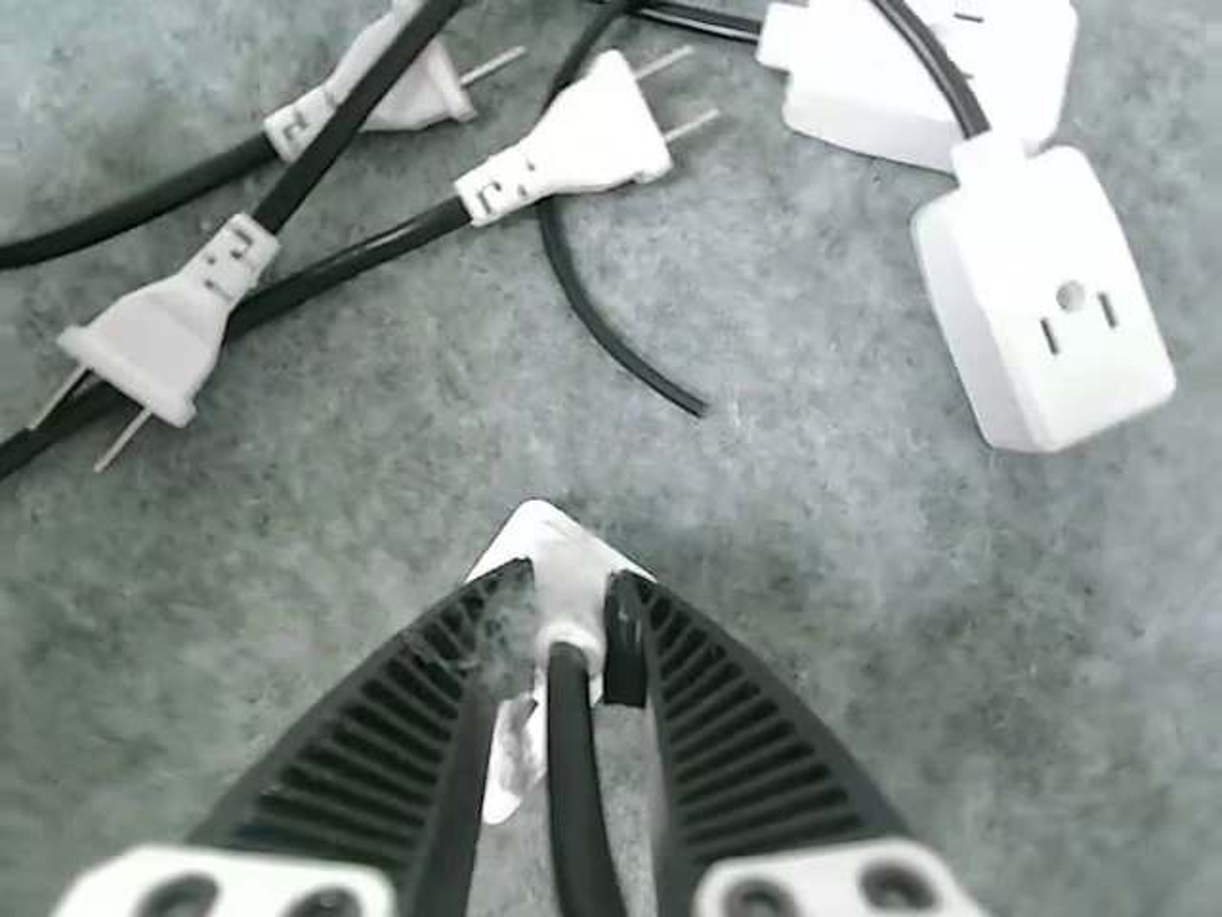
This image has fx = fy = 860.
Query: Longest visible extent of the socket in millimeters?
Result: ~57 millimeters.
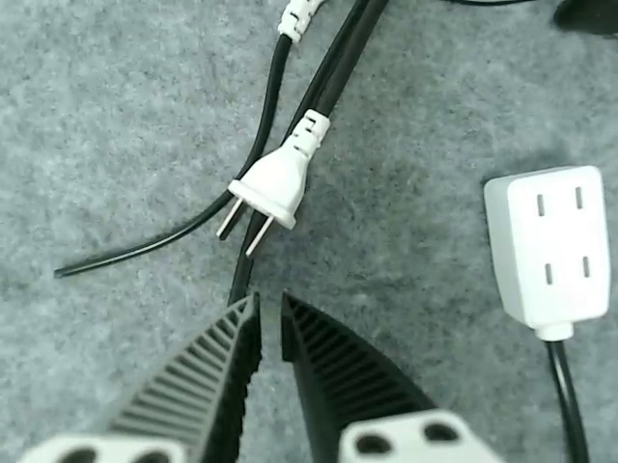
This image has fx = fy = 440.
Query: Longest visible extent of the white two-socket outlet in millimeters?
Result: ~42 millimeters.
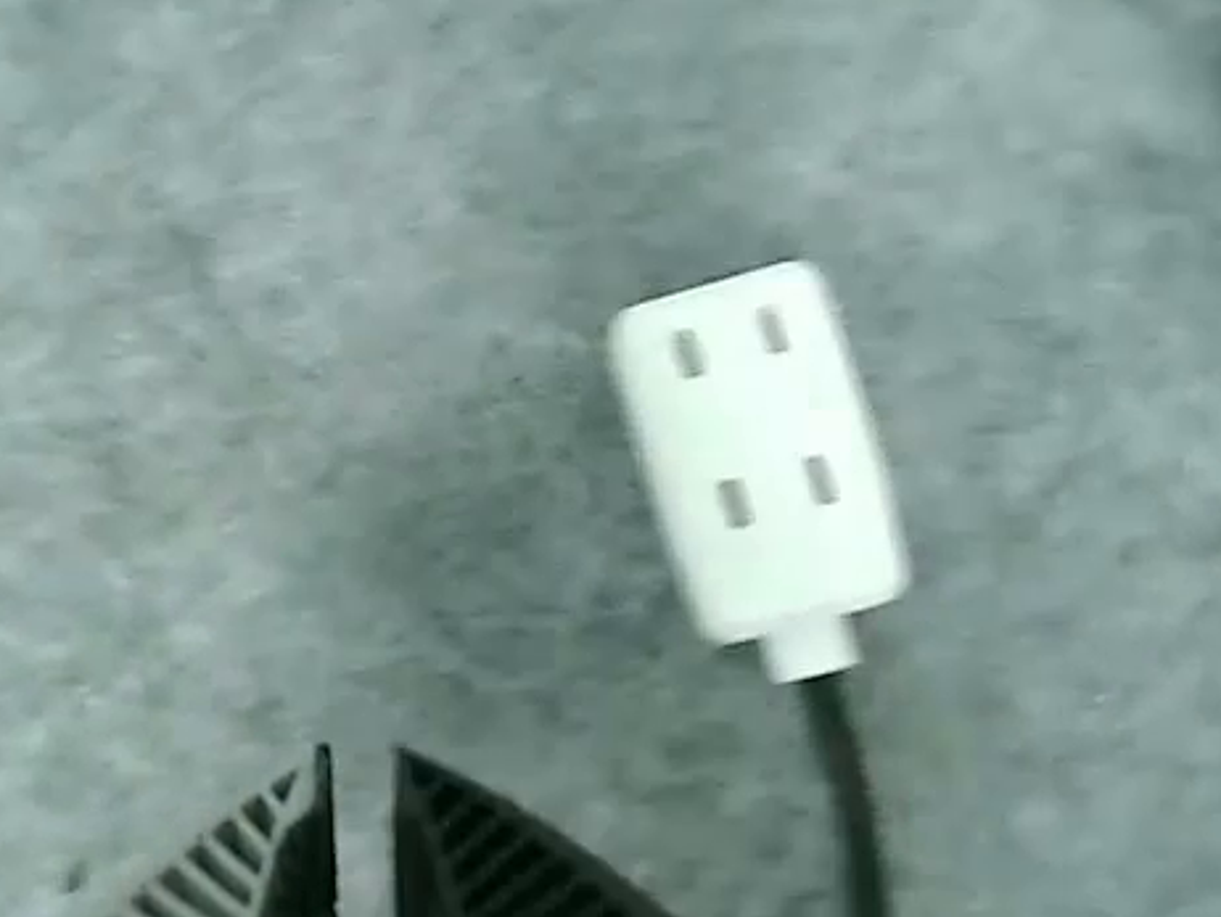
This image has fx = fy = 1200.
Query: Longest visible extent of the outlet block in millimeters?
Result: ~43 millimeters.
